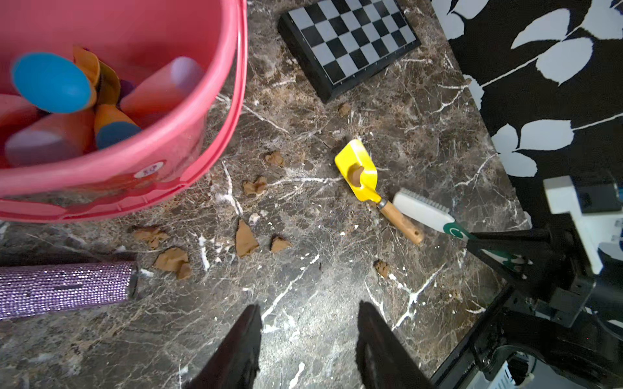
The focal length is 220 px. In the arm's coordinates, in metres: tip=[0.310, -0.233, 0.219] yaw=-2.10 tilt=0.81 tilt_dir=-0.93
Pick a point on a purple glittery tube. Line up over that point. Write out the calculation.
Purple glittery tube: at (64, 289)
Where the gripper would land: (245, 272)
Gap right in the image ≈ -0.154 m
Gap up in the image ≈ -0.006 m
Image right, in the arm's axes = (cos(yaw), sin(yaw)) = (cos(-2.10), sin(-2.10)) = (-0.505, -0.863)
Image up, in the arm's axes = (-sin(yaw), cos(yaw)) = (0.863, -0.505)
Move = gap right × image right + gap up × image up = -0.154 × (-0.505, -0.863) + (-0.006) × (0.863, -0.505) = (0.073, 0.136) m
New position = tip + move = (0.310, -0.233) + (0.073, 0.136) = (0.383, -0.097) m
Distance to move = √(0.073² + 0.136²) = 0.154 m
Already lined up (within 0.02 m)? 0.154 ≥ 0.02, so no
